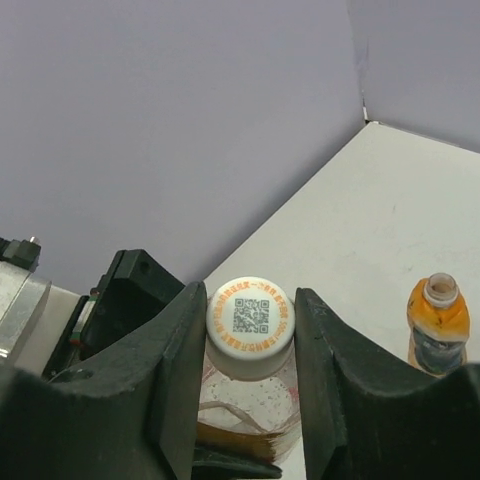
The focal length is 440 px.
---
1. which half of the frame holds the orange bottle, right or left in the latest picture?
right
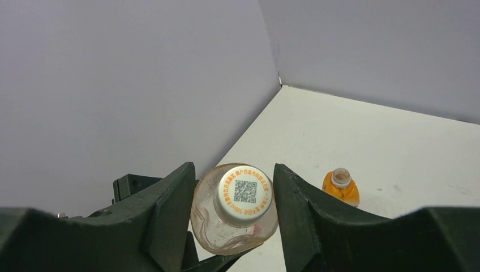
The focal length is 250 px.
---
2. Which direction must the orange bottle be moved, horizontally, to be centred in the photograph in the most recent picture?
left
